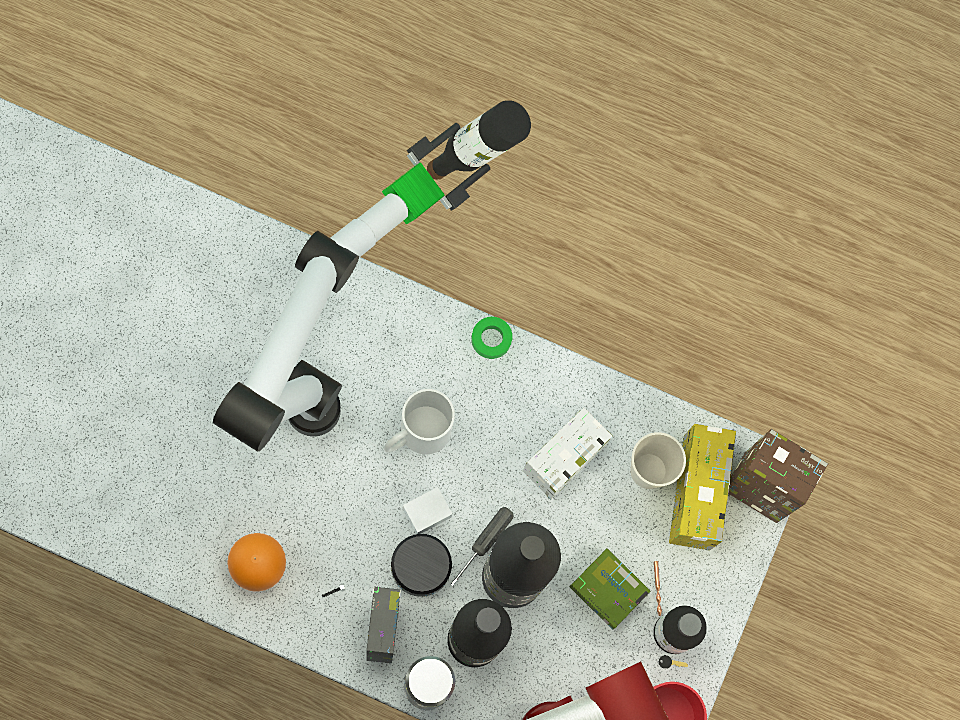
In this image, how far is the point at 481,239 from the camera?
3387 mm

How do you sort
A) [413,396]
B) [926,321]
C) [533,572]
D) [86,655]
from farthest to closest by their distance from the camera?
[926,321] → [86,655] → [413,396] → [533,572]

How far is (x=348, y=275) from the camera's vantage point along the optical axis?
7.824 ft

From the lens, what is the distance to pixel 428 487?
8.373 feet

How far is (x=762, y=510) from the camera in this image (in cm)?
255.1

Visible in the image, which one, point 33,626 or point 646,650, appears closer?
point 646,650

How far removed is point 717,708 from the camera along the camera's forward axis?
3.21m

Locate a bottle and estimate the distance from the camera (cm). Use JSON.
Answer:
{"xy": [479, 633], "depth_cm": 225.5}

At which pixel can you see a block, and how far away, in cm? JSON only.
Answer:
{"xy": [427, 511], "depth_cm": 251.1}

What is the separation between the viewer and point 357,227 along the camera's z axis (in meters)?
2.38

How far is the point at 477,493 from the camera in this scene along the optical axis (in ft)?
8.38

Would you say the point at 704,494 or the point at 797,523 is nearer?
the point at 704,494

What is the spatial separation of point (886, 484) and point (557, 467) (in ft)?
3.46

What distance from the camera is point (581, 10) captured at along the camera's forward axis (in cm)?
351.0

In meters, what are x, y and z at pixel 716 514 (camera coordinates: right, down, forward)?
(0.327, 0.214, 2.475)

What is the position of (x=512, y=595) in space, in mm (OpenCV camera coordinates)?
(43, 313, 2373)

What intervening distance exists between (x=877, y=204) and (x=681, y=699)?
4.333 feet

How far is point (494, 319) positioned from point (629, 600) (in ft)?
1.47

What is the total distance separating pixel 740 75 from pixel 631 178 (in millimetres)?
309
